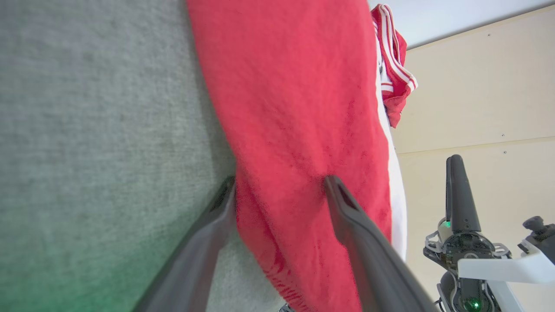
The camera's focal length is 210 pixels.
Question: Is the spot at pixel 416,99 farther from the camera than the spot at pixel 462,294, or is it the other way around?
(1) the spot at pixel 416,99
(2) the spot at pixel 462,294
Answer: 1

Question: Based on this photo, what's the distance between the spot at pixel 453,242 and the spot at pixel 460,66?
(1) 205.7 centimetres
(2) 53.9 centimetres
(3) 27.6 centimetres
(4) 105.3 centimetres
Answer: 4

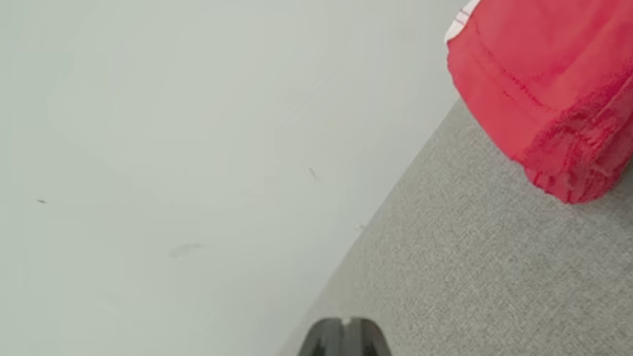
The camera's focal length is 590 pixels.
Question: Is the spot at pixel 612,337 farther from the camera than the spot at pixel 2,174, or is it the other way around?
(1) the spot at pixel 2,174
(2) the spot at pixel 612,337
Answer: 1

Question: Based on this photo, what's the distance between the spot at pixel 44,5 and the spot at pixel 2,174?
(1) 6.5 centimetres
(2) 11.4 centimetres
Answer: 2

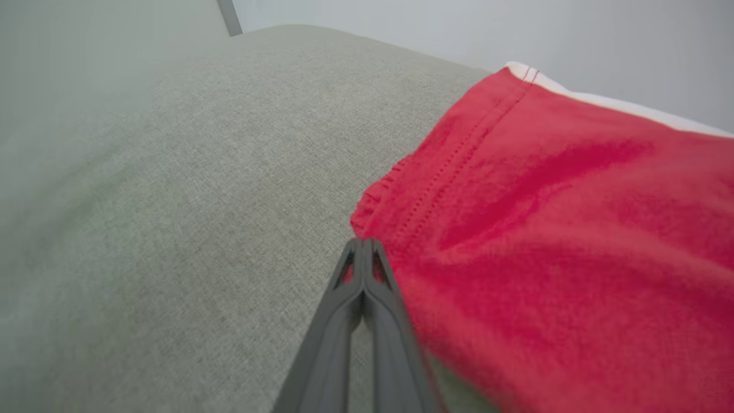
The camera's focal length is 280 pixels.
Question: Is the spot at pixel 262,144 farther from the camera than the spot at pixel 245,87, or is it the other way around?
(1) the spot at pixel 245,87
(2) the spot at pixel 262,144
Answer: 1

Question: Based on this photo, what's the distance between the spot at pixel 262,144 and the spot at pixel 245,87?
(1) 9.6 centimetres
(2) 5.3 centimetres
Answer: 1

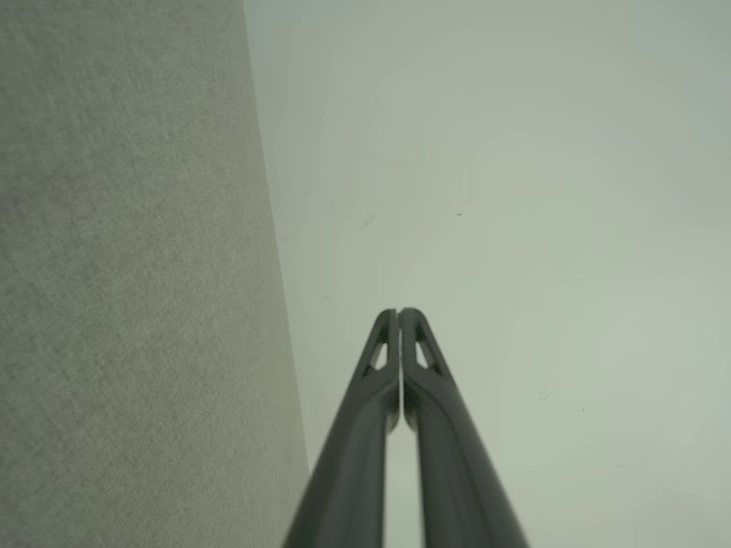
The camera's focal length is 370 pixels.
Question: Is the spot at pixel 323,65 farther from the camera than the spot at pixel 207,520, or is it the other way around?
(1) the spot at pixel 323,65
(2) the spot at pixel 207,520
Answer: 1

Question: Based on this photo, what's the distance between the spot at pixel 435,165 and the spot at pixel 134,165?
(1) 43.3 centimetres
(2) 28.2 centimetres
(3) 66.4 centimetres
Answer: 1

